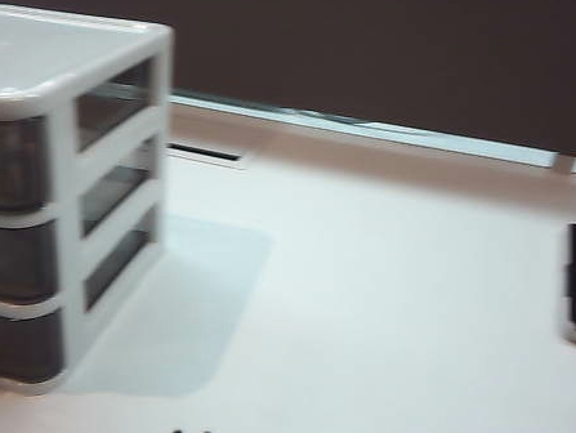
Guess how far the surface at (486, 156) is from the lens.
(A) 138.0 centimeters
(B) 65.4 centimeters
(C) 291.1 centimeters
B
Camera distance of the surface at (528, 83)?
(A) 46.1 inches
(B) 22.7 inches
B
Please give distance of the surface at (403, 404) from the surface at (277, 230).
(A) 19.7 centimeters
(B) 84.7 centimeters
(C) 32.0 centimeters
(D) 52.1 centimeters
A
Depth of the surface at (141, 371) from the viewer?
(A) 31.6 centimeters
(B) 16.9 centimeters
A
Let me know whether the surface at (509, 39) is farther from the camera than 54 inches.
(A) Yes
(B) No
B
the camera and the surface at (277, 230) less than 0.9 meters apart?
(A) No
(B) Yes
B
